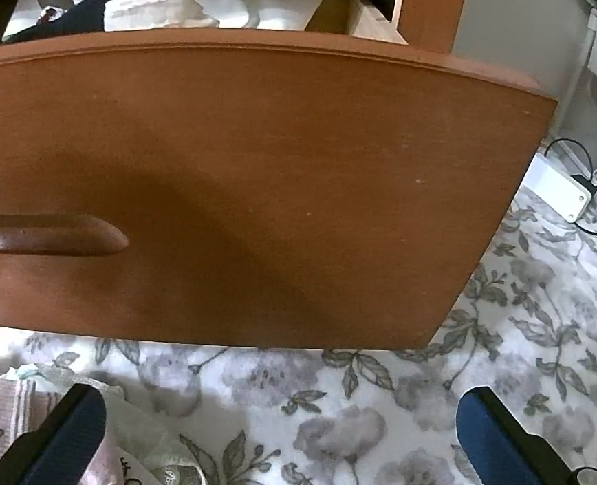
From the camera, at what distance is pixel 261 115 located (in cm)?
11.7

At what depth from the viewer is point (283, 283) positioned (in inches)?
6.62

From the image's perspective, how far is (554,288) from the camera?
1.379 ft

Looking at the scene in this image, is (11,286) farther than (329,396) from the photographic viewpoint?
No

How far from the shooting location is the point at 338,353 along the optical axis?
341mm

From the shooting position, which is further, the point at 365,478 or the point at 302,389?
the point at 302,389

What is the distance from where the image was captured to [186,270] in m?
0.161

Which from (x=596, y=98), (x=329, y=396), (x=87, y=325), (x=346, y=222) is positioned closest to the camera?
(x=346, y=222)

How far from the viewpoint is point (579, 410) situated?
12.34 inches

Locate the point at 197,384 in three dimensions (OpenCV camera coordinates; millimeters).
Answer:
(-78, 109, 305)

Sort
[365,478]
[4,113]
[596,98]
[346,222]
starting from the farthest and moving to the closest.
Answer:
[596,98] → [365,478] → [346,222] → [4,113]

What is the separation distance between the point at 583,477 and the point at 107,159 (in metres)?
0.156

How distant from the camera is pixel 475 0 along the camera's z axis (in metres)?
0.562

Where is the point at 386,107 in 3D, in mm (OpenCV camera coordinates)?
(26, -39, 116)

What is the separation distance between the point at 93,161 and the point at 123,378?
0.231 m

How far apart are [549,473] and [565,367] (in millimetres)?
358

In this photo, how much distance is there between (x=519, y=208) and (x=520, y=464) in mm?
518

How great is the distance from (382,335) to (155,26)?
0.233 m

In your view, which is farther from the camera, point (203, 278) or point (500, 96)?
point (203, 278)

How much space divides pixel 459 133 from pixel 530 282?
0.376 m

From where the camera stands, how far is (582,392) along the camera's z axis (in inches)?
12.90

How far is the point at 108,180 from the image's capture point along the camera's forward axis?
0.423ft

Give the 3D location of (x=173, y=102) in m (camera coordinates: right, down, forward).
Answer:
(-0.035, -0.040, 0.112)
